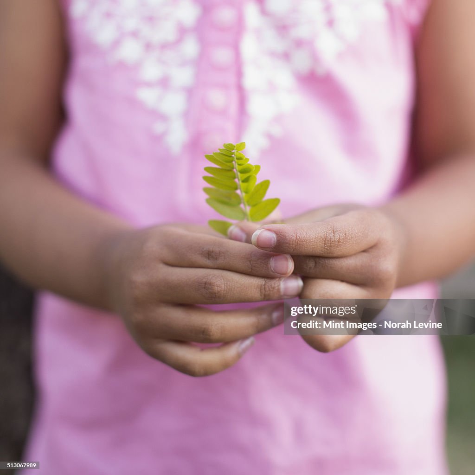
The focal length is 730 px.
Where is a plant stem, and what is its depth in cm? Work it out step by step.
Position in the image: (240, 187)
Endpoints: (233, 151), (248, 220)
Apparent size = √((248 - 233)² + (220 - 151)²) = 71 px
Actual size ≈ 3.5 cm
Depth = focal length · actual size / apparent size = 730 · 3.5 / 71 = 36.0 cm
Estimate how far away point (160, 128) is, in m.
0.447
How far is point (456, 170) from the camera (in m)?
0.440
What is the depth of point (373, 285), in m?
0.377
